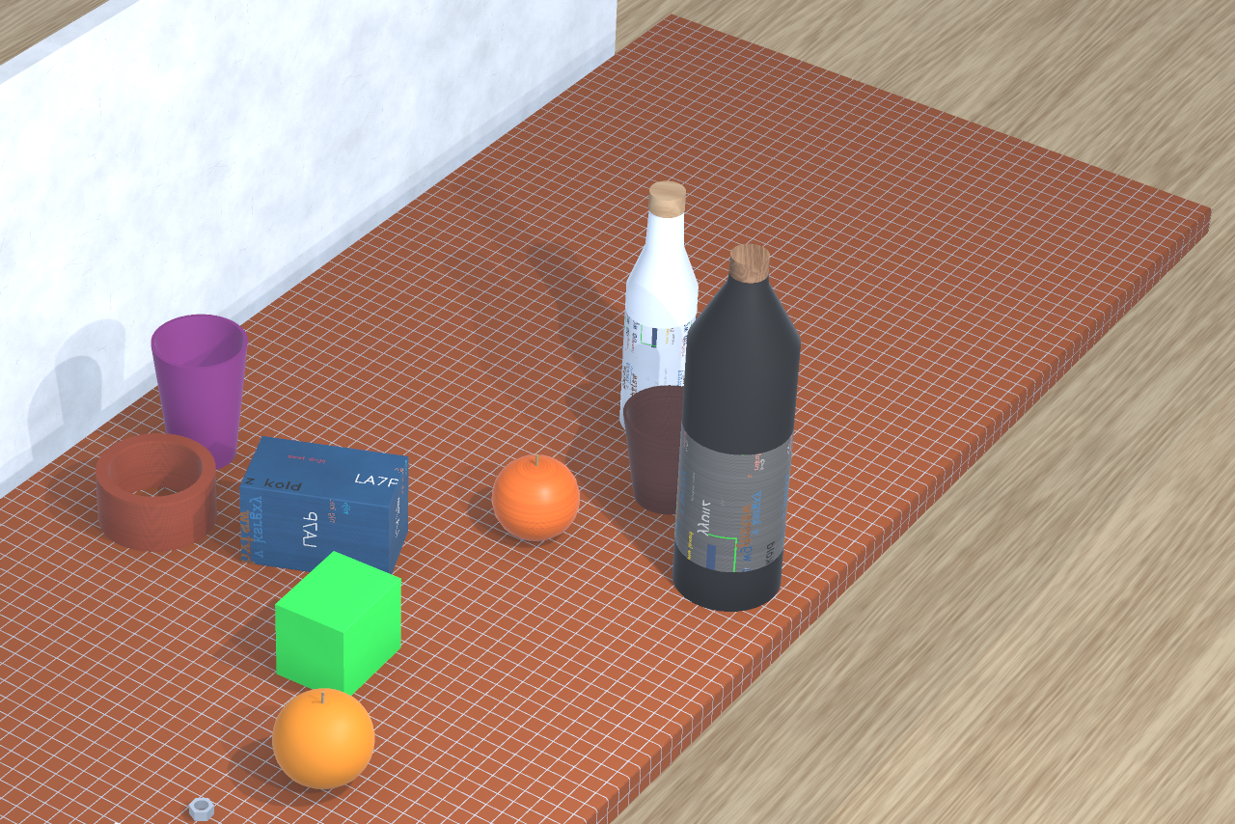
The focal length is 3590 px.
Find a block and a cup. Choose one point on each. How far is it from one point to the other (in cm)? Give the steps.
Block: at (338, 624), depth: about 271.8 cm
Cup: at (202, 380), depth: about 291.8 cm
Difference across the image: about 22.5 cm
Depth difference = 291.8 - 271.8 = 20.0 cm
Straight-line distance = sqrt(difference across the image^2 + depth difference^2) = sqrt(22.5^2 + 20.0^2) = 30.1 cm
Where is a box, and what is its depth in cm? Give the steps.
Pixel: (322, 505)
Edges: (240, 497), (407, 520)
Apparent span = sqrt((407 - 240)^2 + (520 - 497)^2) = 169 px
Physical span: about 13.7 cm
Distance from the camera = focal length * physical span / apparent span = 3590 * 13.7 / 169 = 291.0 cm
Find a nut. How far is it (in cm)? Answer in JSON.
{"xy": [200, 805], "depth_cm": 264.7}
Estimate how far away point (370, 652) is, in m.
2.76
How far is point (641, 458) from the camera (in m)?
2.93
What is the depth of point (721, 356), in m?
2.73
